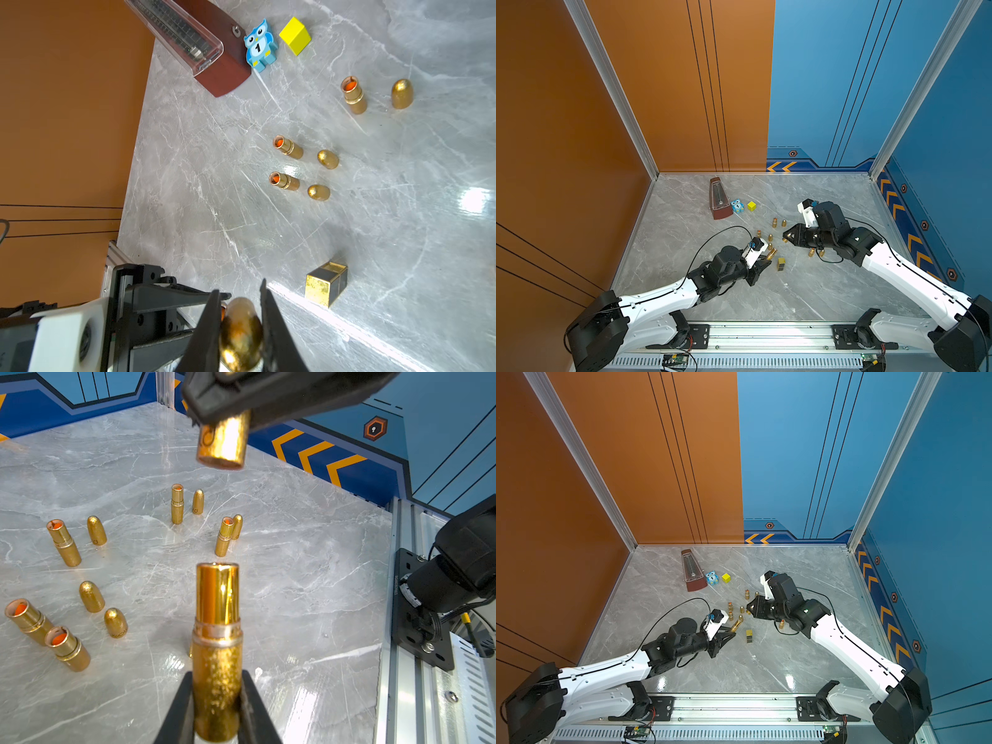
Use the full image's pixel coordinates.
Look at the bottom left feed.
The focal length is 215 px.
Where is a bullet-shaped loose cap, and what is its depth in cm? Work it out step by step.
Position in the image: (97, 530)
Edge pixels: (92, 515), (100, 545)
Size in the image = √((100 - 92)² + (545 - 515)²) = 31 px
Actual size ≈ 4.0 cm
Distance from the camera = focal length × actual size / size in the image = 215 × 4.0 / 31 = 27.7 cm
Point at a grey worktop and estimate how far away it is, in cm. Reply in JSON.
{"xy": [299, 578], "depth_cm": 32.3}
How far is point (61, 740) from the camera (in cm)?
17.5
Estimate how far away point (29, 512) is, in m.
0.314
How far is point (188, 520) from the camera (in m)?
0.360
